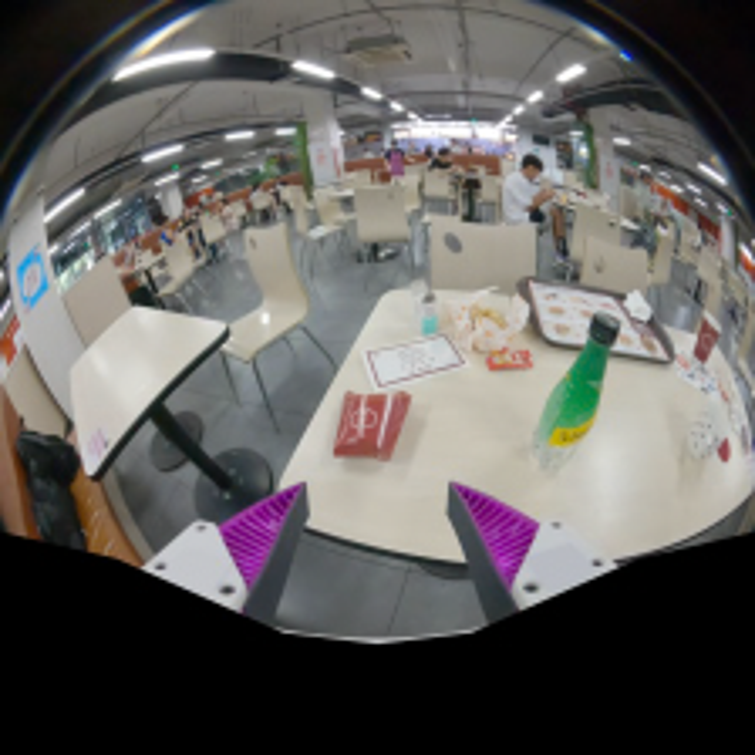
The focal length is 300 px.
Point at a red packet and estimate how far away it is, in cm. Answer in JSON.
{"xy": [372, 423], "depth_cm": 37.9}
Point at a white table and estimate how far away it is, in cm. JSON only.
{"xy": [439, 473], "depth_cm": 35.2}
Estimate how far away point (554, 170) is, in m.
4.577
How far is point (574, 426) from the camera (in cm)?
25.4
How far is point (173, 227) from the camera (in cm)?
343.5
